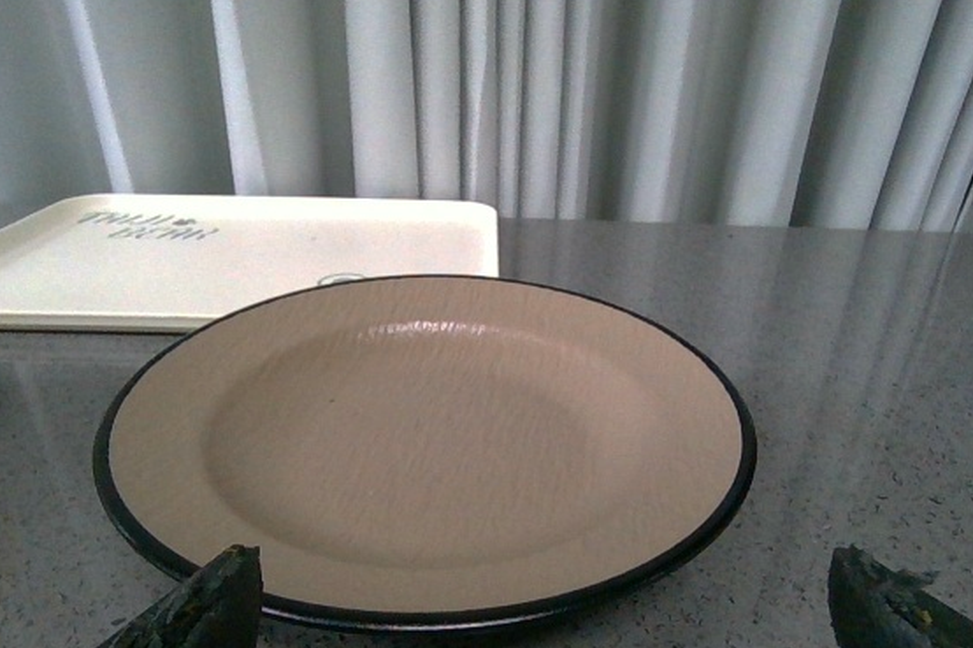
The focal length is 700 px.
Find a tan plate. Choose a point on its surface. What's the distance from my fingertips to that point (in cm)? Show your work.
Where the fingertips would meet: at (527, 568), depth ≈ 10.0 cm
Tan plate: at (443, 453), depth ≈ 26.9 cm
Forward = object depth - fingertip depth = 26.9 - 10.0 = 16.9 cm
Right of the fingertips ≈ -1.9 cm
Down from the fingertips ≈ -0.6 cm
Distance = sqrt(forward^2 + right^2 + down^2) = sqrt(16.9^2 + (-1.9)^2 + (-0.6)^2) = 17.0 cm
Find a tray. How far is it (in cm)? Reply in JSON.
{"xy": [115, 262], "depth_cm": 50.9}
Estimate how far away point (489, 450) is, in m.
0.27
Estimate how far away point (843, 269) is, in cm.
53.6
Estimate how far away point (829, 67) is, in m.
0.59
